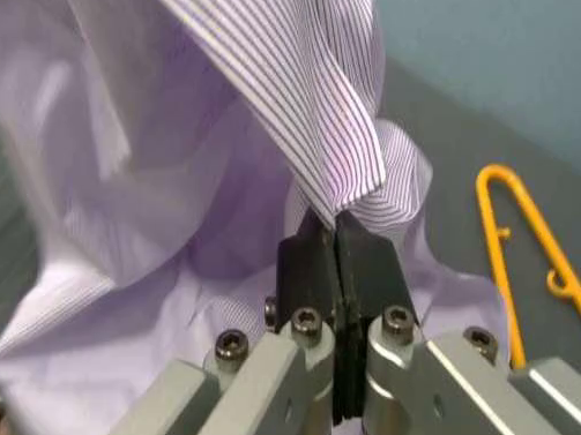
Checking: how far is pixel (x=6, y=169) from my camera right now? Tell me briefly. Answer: That's 40.5 centimeters.
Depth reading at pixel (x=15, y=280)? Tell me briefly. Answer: 34.5 centimeters or so.
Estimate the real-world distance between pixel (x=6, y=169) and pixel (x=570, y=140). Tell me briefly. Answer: It's about 67.7 centimeters.
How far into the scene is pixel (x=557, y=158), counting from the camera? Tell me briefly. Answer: The camera is 50.6 centimeters from pixel (x=557, y=158).
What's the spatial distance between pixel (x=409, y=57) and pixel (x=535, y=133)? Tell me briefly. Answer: approx 19.6 centimeters
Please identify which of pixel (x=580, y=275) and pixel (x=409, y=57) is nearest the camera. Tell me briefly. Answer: It's pixel (x=580, y=275).
